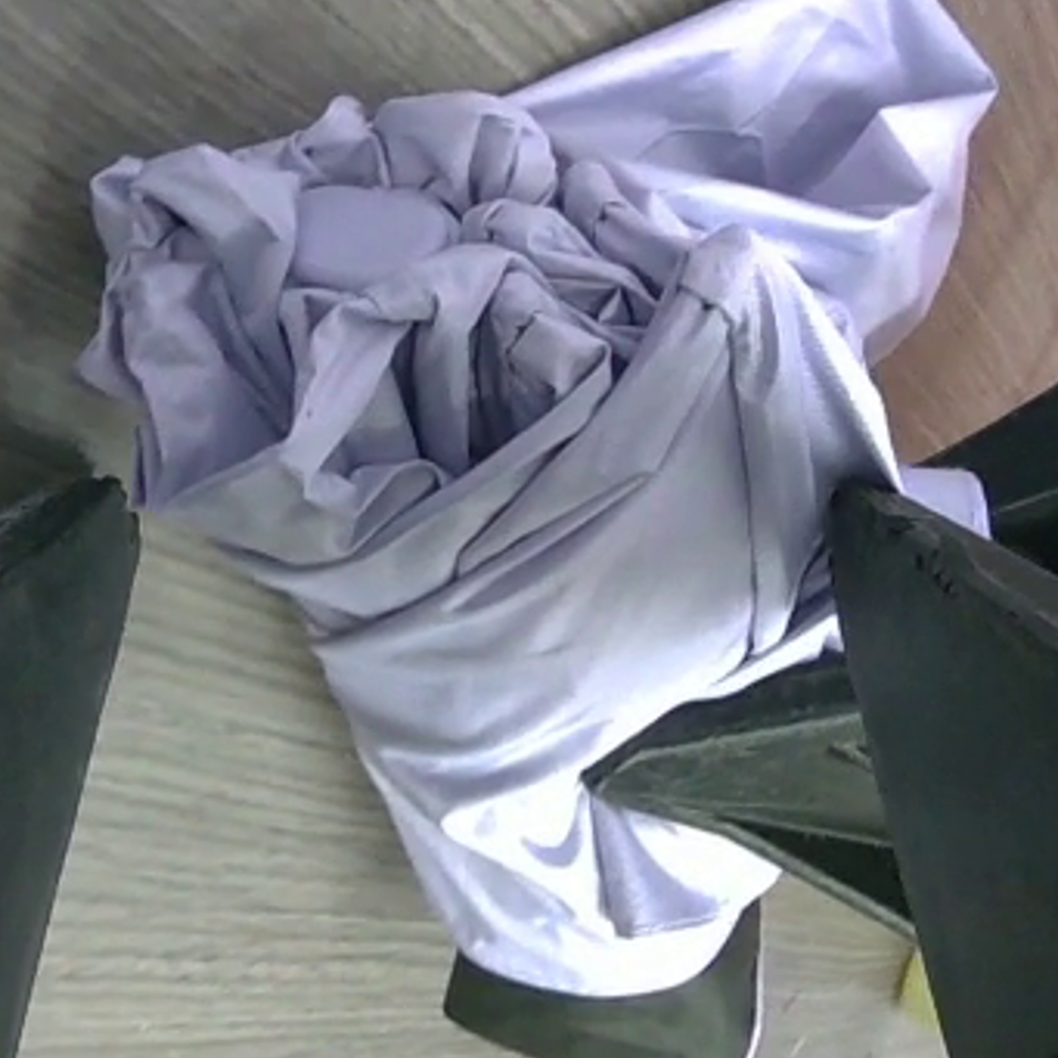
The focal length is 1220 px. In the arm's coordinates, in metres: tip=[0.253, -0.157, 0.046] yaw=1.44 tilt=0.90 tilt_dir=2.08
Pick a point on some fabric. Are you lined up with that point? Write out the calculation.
Fabric: pixel (497, 376)
Where the gripper would land if lowered vertically: (478, 518)
Error right in the image ≈ -0.001 m
Error up in the image ≈ 0.020 m
Image right, in the arm's axes = (cos(yaw), sin(yaw)) = (cos(1.44), sin(1.44)) = (0.130, 0.991)
Image up, in the arm's axes = (-sin(yaw), cos(yaw)) = (-0.991, 0.130)
Move = error right × image right + error up × image up = -0.001 × (0.130, 0.991) + 0.020 × (-0.991, 0.130) = (-0.020, 0.002) m
Target = tip + move = (0.253, -0.157) + (-0.020, 0.002) = (0.233, -0.155) m
Length of the move = √((-0.020)² + 0.002²) = 0.02010 m
Lined up (within 0.02 m)? 0.02010 ≥ 0.02, so no
